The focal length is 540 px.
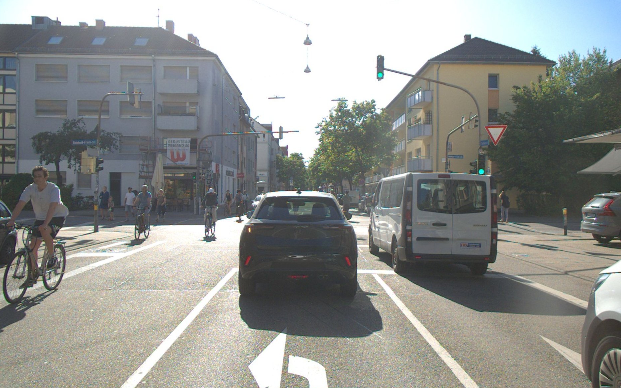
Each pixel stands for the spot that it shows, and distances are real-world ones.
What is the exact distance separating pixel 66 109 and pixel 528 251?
40677 mm

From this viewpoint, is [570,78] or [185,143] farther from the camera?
[570,78]

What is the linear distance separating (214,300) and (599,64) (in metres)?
47.6

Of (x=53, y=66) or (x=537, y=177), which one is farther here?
(x=53, y=66)

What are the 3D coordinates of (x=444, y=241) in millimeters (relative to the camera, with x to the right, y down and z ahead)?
(2482, 843, 9917)

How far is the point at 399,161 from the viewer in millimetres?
66219

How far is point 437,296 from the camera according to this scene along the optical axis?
325 inches

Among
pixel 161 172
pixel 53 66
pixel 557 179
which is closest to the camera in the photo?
pixel 557 179

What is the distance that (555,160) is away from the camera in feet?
136

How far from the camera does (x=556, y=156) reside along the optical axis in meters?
39.0

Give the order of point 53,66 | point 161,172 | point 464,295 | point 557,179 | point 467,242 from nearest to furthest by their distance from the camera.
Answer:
1. point 464,295
2. point 467,242
3. point 557,179
4. point 161,172
5. point 53,66

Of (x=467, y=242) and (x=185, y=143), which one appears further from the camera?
(x=185, y=143)

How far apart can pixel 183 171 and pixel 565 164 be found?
29.2 metres

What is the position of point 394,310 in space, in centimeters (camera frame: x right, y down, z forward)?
(112, 147, 714)

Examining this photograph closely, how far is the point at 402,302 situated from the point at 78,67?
4398cm

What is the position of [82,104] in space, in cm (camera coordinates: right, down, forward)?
(-1899, -709, 4483)

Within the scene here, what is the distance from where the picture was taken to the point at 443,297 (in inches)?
317

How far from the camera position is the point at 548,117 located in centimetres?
3881

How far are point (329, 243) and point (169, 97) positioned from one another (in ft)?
131

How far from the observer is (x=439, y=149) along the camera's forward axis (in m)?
45.0

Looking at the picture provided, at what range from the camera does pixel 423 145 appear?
160ft

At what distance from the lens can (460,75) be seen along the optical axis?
44999 millimetres

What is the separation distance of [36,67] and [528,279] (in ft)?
148
